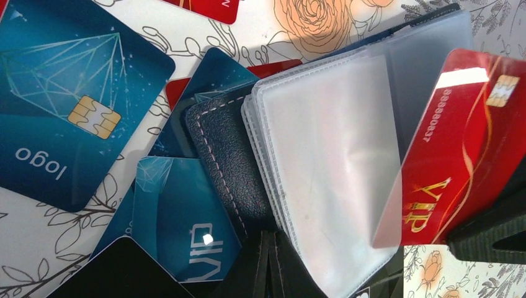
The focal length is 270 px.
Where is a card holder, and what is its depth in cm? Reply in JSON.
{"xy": [213, 118], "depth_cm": 8.0}
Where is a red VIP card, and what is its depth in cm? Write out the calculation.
Position in the image: (466, 152)
Edges: (429, 243), (505, 57)
Apparent size = √((505 − 429)² + (243 − 57)²) = 201 px
Real size ≈ 8.3 cm
Depth = focal length × real size / apparent size = 270 × 8.3 / 201 = 11.1 cm
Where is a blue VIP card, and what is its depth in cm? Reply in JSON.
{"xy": [84, 74], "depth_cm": 7.4}
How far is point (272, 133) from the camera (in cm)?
8.2
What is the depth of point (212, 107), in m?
0.08
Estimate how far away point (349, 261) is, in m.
0.10
